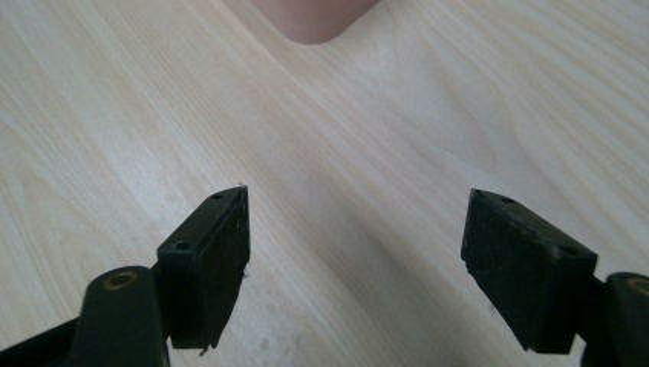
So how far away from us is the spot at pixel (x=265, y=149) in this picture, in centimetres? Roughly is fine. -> Roughly 15 centimetres
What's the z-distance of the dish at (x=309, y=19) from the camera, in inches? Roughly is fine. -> Roughly 6 inches
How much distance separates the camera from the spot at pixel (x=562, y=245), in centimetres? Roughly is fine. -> Roughly 7 centimetres
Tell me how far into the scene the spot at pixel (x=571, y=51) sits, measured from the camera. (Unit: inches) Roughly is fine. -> Roughly 6 inches
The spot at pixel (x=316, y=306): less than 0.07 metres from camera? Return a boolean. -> False
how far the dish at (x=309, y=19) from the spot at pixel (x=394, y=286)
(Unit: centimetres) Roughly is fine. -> Roughly 12 centimetres
